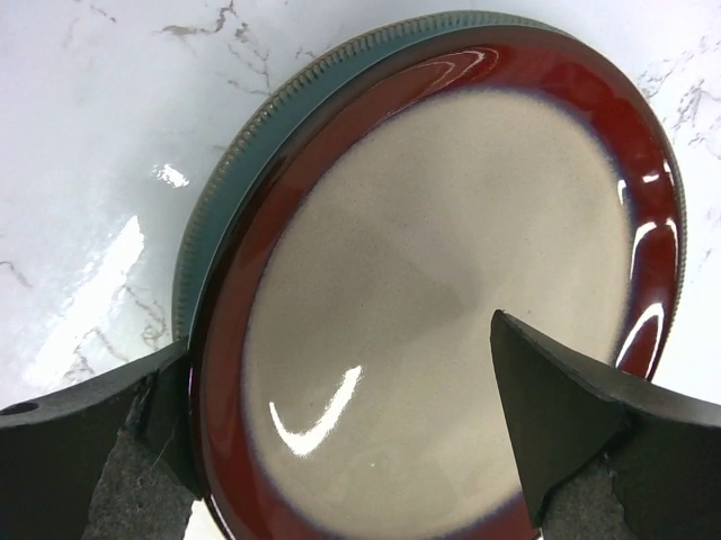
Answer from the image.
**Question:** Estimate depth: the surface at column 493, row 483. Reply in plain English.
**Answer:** Depth: 20.3 cm.

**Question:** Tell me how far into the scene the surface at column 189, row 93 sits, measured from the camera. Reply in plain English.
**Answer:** The surface at column 189, row 93 sits about 14.7 cm away.

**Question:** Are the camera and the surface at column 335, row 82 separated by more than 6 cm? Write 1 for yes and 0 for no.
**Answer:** 1

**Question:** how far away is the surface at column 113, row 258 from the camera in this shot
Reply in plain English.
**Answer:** About 15.4 cm from the camera.

